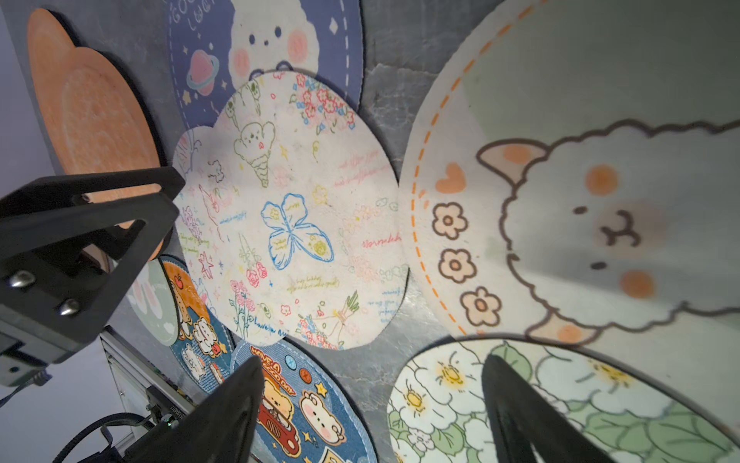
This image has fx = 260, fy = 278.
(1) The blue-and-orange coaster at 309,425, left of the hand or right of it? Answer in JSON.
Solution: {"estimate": "left"}
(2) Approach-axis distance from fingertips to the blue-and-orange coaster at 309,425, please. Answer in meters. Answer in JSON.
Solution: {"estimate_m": 0.075}
